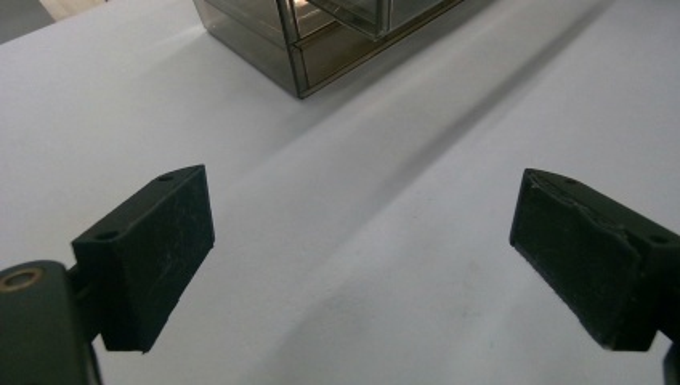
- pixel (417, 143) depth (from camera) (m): 0.197
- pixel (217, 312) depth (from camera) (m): 0.148
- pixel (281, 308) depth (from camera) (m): 0.147
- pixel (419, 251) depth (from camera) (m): 0.158
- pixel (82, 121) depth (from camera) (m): 0.233
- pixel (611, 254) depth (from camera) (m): 0.065
